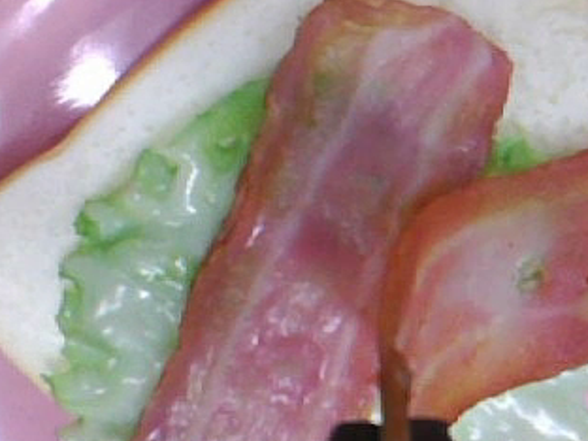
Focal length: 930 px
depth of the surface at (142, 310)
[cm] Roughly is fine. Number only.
18
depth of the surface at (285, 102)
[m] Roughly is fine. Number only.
0.17
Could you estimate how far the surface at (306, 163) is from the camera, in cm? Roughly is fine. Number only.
17
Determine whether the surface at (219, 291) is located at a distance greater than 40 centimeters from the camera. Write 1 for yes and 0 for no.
0
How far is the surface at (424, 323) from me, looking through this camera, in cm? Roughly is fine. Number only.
17
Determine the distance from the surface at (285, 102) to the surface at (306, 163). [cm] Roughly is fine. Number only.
1
